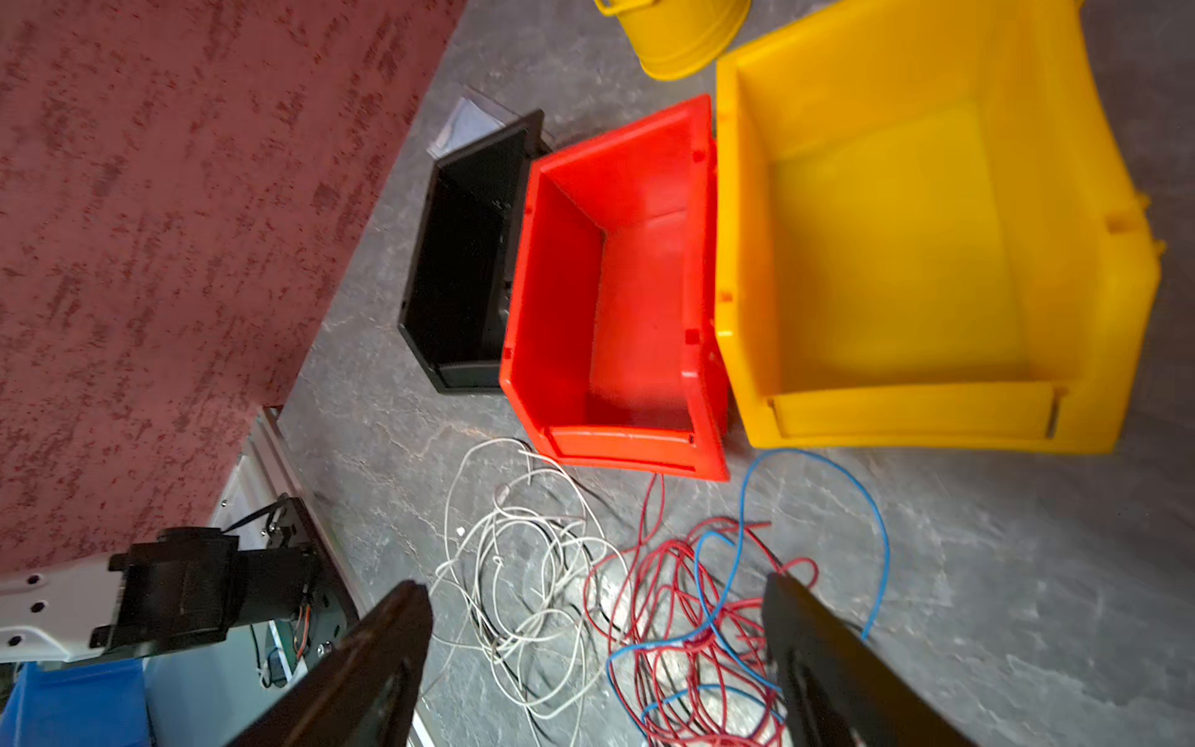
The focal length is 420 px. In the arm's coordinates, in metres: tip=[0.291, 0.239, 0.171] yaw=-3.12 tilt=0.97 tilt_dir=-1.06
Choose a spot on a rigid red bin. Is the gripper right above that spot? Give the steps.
Rigid red bin: pixel (612, 380)
Going straight down, the gripper lands at: (762, 564)
Offset right in the image ≈ -0.086 m
Offset up in the image ≈ 0.107 m
Image right, in the arm's axes = (cos(yaw), sin(yaw)) = (cos(-3.12), sin(-3.12)) = (-1.000, -0.022)
Image up, in the arm's axes = (-sin(yaw), cos(yaw)) = (0.022, -1.000)
Move = offset right × image right + offset up × image up = -0.086 × (-1.000, -0.022) + 0.107 × (0.022, -1.000) = (0.088, -0.105) m
New position = tip + move = (0.291, 0.239) + (0.088, -0.105) = (0.379, 0.134) m
Distance to move = √(0.088² + (-0.105)²) = 0.137 m
Lined up (within 0.02 m)? 0.137 ≥ 0.02, so no
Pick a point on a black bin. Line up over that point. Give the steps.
Black bin: pixel (454, 312)
Going straight down, the gripper lands at: (762, 564)
Offset right in the image ≈ -0.220 m
Offset up in the image ≈ 0.177 m
Image right, in the arm's axes = (cos(yaw), sin(yaw)) = (cos(-3.12), sin(-3.12)) = (-1.000, -0.022)
Image up, in the arm's axes = (-sin(yaw), cos(yaw)) = (0.022, -1.000)
Move = offset right × image right + offset up × image up = -0.220 × (-1.000, -0.022) + 0.177 × (0.022, -1.000) = (0.224, -0.172) m
New position = tip + move = (0.291, 0.239) + (0.224, -0.172) = (0.515, 0.067) m
Distance to move = √(0.224² + (-0.172)²) = 0.282 m
Lined up before moving (within 0.02 m)? 0.282 ≥ 0.02, so no
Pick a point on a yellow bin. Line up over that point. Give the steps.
Yellow bin: pixel (940, 250)
Going straight down, the gripper lands at: (762, 564)
Offset right in the image ≈ 0.103 m
Offset up in the image ≈ 0.137 m
Image right, in the arm's axes = (cos(yaw), sin(yaw)) = (cos(-3.12), sin(-3.12)) = (-1.000, -0.022)
Image up, in the arm's axes = (-sin(yaw), cos(yaw)) = (0.022, -1.000)
Move = offset right × image right + offset up × image up = 0.103 × (-1.000, -0.022) + 0.137 × (0.022, -1.000) = (-0.100, -0.139) m
New position = tip + move = (0.291, 0.239) + (-0.100, -0.139) = (0.191, 0.100) m
Distance to move = √((-0.100)² + (-0.139)²) = 0.171 m
Lined up before moving (within 0.02 m)? 0.171 ≥ 0.02, so no
